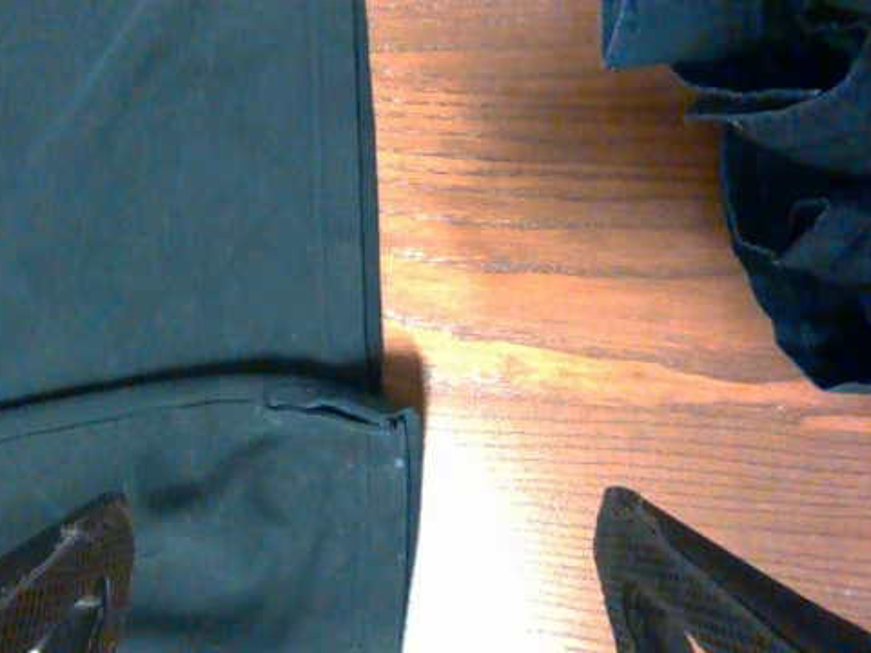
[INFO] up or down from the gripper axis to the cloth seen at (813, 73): up
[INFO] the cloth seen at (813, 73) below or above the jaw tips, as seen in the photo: above
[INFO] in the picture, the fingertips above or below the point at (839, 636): above
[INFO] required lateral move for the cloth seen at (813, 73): right
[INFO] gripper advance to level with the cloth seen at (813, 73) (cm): 10.0
